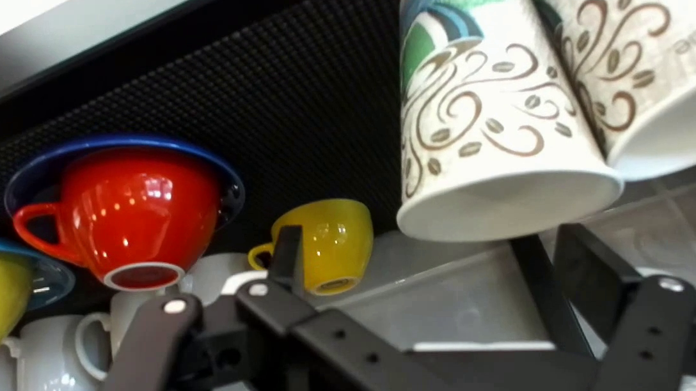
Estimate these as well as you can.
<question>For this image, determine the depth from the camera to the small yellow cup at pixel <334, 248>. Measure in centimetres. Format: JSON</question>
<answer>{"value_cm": 39.5}</answer>
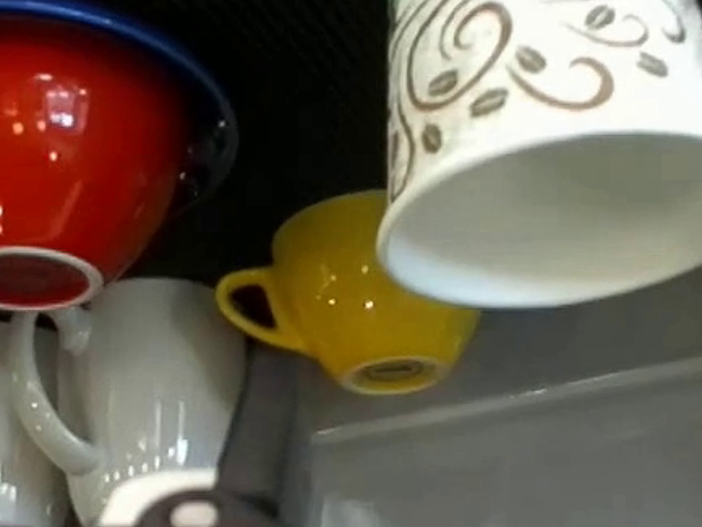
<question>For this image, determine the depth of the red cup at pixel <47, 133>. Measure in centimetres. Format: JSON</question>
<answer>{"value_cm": 33.9}</answer>
